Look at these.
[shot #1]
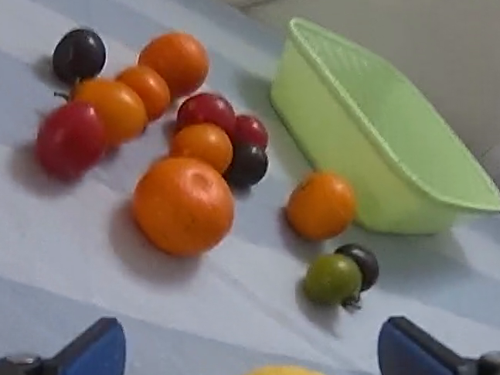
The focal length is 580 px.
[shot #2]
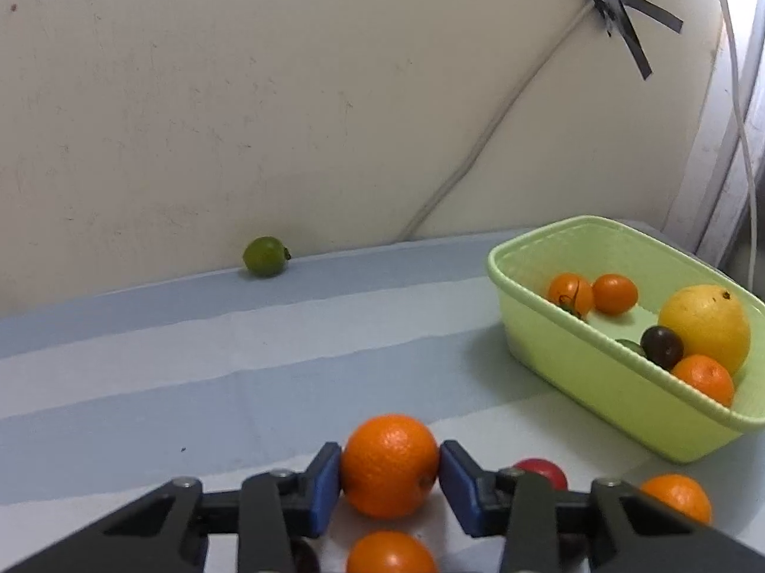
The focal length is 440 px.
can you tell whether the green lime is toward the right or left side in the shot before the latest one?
Right.
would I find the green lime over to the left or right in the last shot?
Left.
